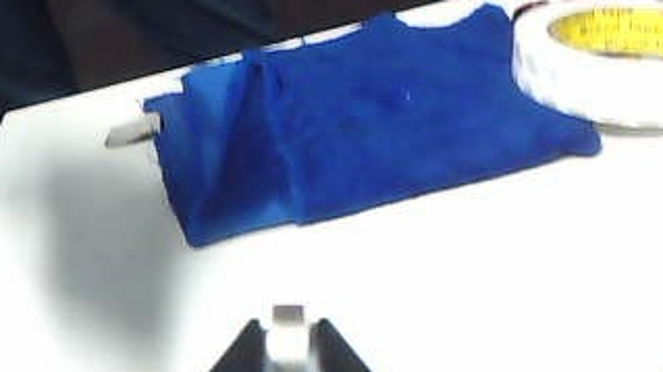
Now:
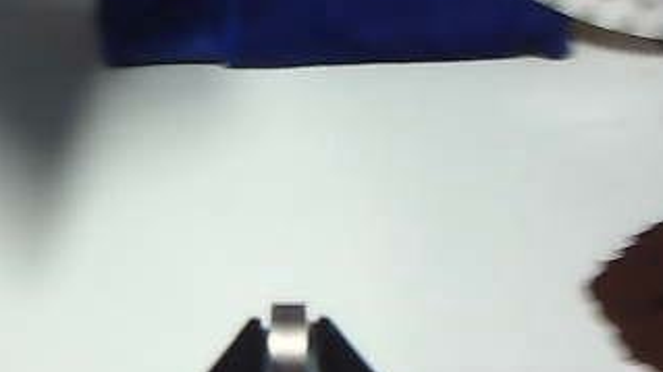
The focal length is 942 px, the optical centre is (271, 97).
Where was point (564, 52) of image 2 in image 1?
[596, 151]
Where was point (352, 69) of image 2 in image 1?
[411, 206]
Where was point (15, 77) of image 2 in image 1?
[113, 275]
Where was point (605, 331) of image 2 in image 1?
out of view
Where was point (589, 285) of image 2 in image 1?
out of view
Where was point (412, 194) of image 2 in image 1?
[499, 316]
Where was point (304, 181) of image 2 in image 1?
[399, 324]
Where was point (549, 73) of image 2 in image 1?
[588, 172]
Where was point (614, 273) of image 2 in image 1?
out of view
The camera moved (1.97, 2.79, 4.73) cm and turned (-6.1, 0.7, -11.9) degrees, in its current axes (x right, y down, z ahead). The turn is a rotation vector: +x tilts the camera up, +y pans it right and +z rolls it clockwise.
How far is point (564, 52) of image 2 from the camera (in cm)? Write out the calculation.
Same point in image 1: (596, 151)
Lens distortion: small
Without the rotation = (596, 151) rotated by (6.1, -0.7, 11.9) degrees = (574, 115)
Parallax in y = 115 - 52 = 63 px
Pixels from centre = 115 - 97 = 18 px
Depth = (focal length · move down - pixels from centre · move ahead) / parallax = (942 · 2.79 - 18 · 4.73) / 63 = (2628.18 - 85.14) / 63 = 2543.04 / 63 = 40.4 cm
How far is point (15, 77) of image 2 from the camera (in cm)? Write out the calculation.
Same point in image 1: (113, 275)
Lens distortion: small
Without the rotation = (113, 275) rotated by (6.1, -0.7, 11.9) degrees = (81, 137)
Parallax in x = 81 - 15 = 66 px
Pixels from centre = 81 - 271 = -190 px
Depth = (focal length · move right - pixels from centre · move ahead) / parallax = (942 · 1.97 - (-190) · 4.73) / 66 = (1855.74 - (-898.7)) / 66 = 2754.44 / 66 = 41.7 cm
